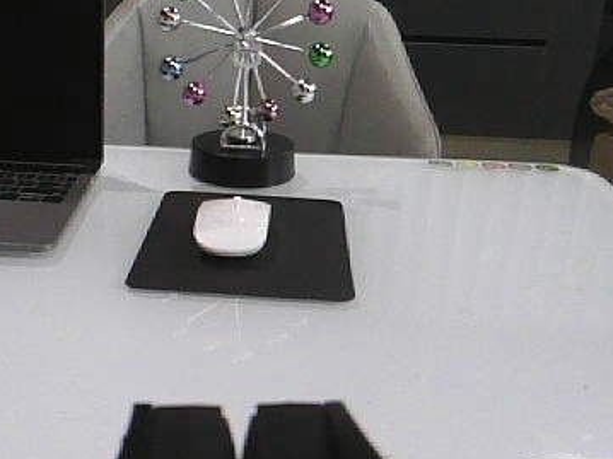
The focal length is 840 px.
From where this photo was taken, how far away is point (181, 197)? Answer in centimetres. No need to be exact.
76 cm
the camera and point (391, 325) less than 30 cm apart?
no
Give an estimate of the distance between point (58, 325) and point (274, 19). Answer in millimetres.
604 mm
